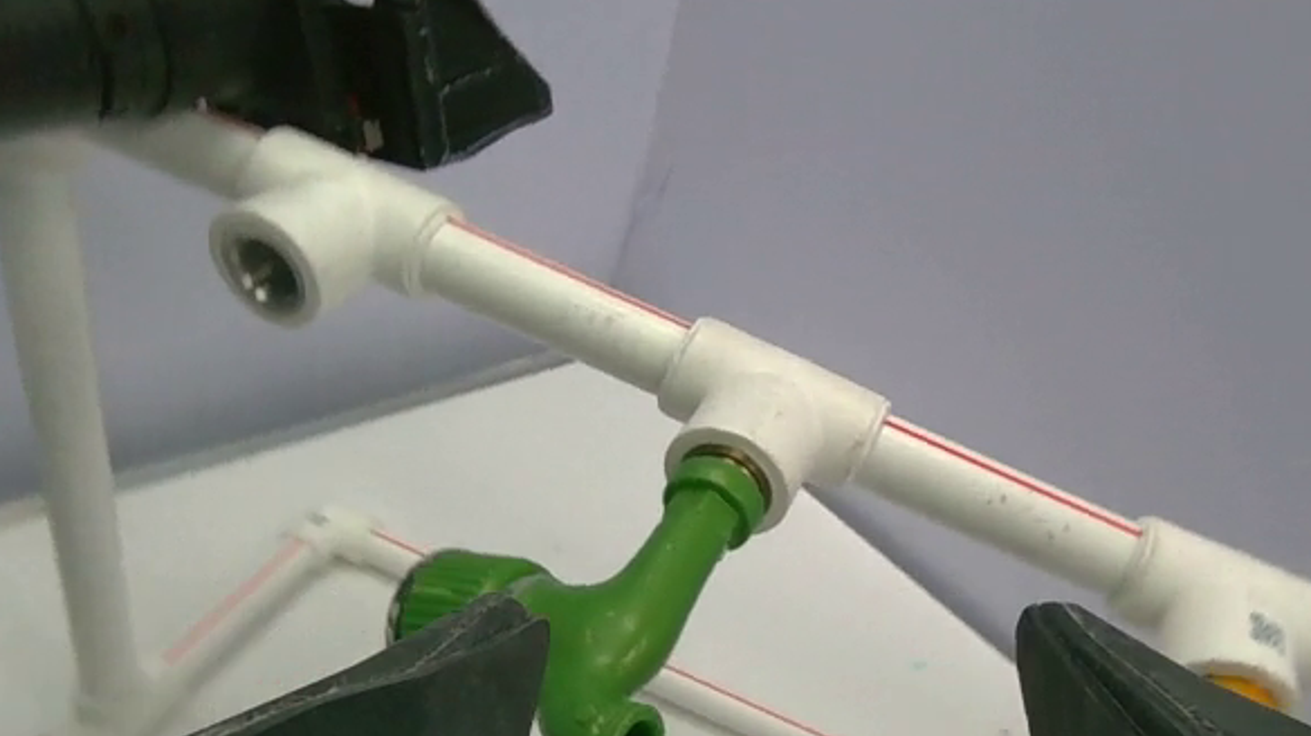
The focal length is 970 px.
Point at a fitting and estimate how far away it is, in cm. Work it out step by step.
Pixel: (764, 407)
Opposite edges: (663, 383), (852, 477)
Apparent span = √((852 - 663)² + (477 - 383)²) = 211 px
Physical span ≈ 6.2 cm
Depth = focal length · physical span / apparent span = 970 · 6.2 / 211 = 28.5 cm
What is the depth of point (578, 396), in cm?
88.3
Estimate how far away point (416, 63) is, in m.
0.31
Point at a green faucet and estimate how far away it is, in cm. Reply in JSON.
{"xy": [620, 620], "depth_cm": 22.1}
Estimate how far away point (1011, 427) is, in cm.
74.7
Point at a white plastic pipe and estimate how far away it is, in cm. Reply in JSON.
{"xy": [30, 167], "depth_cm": 32.0}
